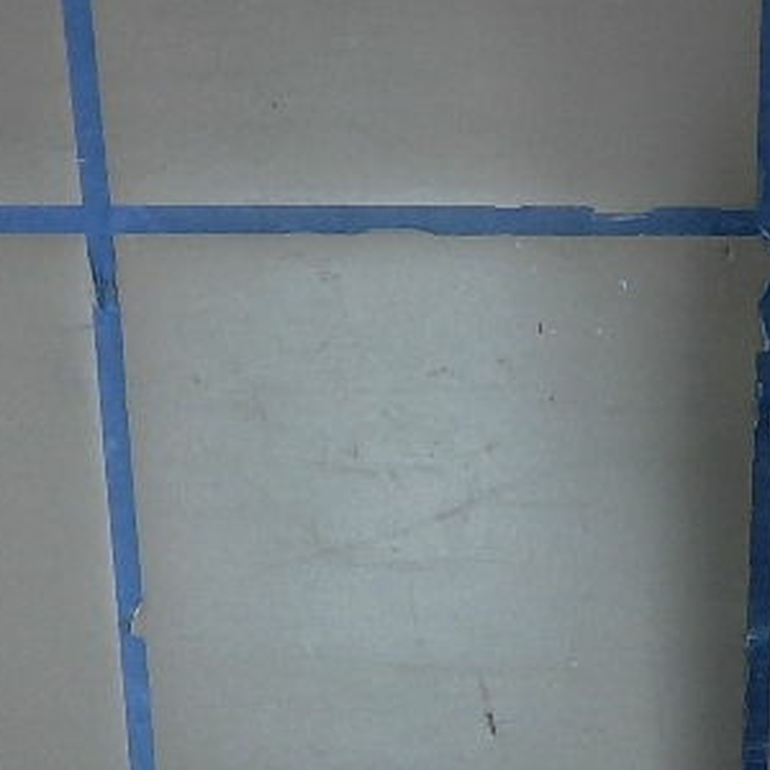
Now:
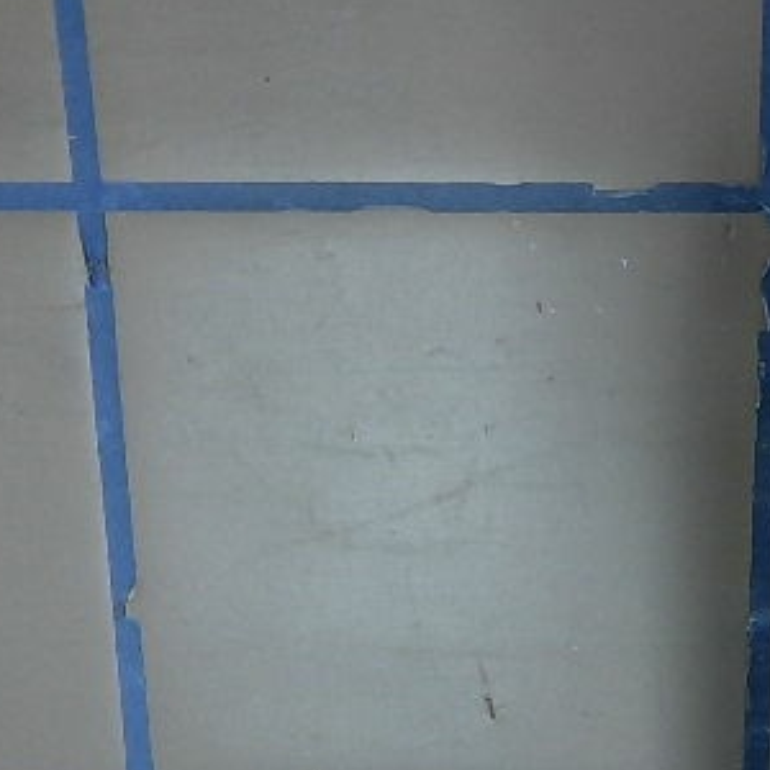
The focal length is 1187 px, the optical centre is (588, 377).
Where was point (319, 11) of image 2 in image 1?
[325, 38]
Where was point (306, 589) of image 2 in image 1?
[310, 606]
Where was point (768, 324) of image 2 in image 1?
[766, 345]
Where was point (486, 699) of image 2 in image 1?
[487, 715]
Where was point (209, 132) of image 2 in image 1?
[216, 156]
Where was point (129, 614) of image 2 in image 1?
[134, 631]
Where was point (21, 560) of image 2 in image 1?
[28, 577]
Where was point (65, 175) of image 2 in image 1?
[74, 199]
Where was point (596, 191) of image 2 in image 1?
[596, 214]
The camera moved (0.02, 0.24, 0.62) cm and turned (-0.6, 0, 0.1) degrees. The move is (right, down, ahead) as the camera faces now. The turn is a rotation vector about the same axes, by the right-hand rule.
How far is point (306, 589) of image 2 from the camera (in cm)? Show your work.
Same point in image 1: (310, 606)
Lens distortion: small
With the camera's turn undone = (310, 606) rotated by (0.6, 0, -0.1) degrees = (311, 594)
Shift in x = 311 − 306 = 5 px, too small to triangulate
Depth ≈ 44.4 cm
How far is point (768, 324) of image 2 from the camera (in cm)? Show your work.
Same point in image 1: (766, 345)
Lens distortion: small
With the camera's turn undone = (766, 345) rotated by (0.6, 0, -0.1) degrees = (766, 332)
Shift in y = 332 − 324 = 8 px, too small to triangulate
Depth ≈ 41.6 cm
